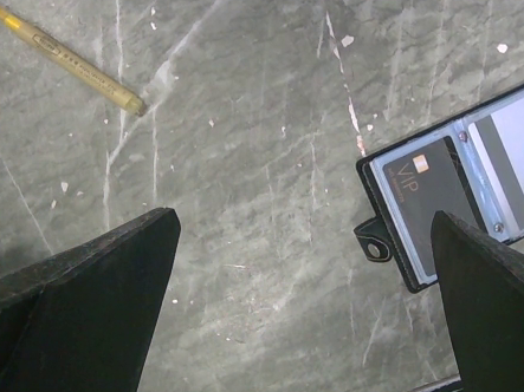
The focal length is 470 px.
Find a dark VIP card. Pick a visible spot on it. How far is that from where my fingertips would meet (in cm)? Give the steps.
Where the fingertips would meet: pixel (325, 223), depth ~ 14.9 cm
Dark VIP card: pixel (426, 180), depth ~ 31.6 cm
Forward = object depth - fingertip depth = 31.6 - 14.9 = 16.7 cm
Right of the fingertips ~ 7.0 cm
Down from the fingertips ~ -0.8 cm
Straight-line distance = sqrt(forward**2 + right**2 + down**2) = sqrt(16.7**2 + 7.0**2 + (-0.8)**2) = 18.1 cm
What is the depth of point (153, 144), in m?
0.30
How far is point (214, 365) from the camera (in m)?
0.31
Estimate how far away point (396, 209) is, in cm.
31.4
